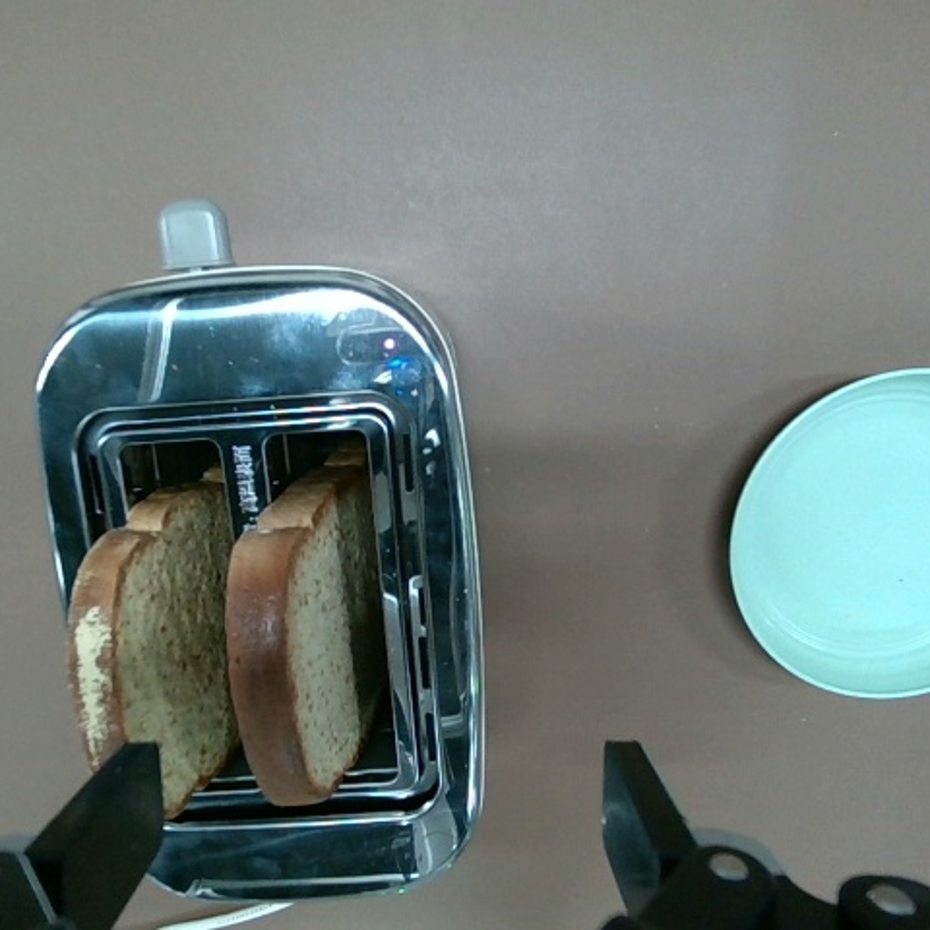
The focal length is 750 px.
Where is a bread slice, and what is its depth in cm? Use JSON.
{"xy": [307, 657], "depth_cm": 24.5}
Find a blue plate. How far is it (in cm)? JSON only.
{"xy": [888, 527], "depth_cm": 44.6}
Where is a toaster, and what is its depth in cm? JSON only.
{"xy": [204, 367], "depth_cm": 25.4}
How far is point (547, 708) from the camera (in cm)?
48.1
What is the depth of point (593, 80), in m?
0.400
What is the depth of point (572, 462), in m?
0.446
